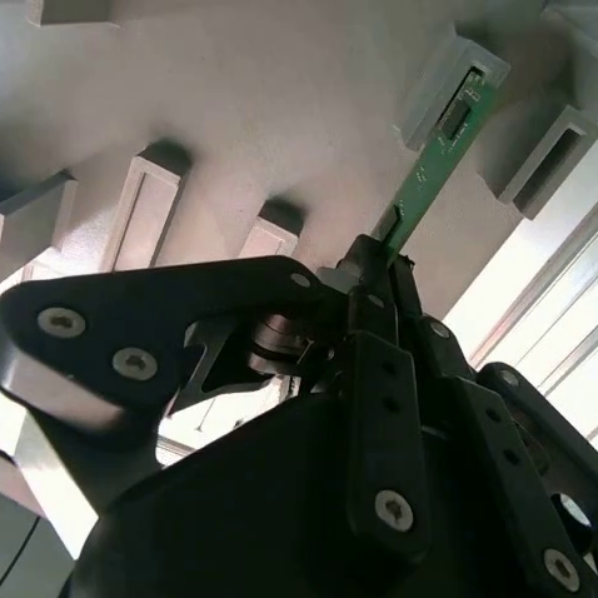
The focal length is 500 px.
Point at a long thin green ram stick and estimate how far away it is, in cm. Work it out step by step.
Position in the image: (461, 124)
Endpoints: (387, 246), (485, 81)
Size in pixels = sqrt((485 - 387)^2 + (246 - 81)^2) = 192 px
Physical size: about 5.7 cm
Depth = focal length * physical size / size in pixels = 500 * 5.7 / 192 = 14.8 cm
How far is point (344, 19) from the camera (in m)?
0.158
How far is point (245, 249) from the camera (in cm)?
19.3
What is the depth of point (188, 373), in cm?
9.8
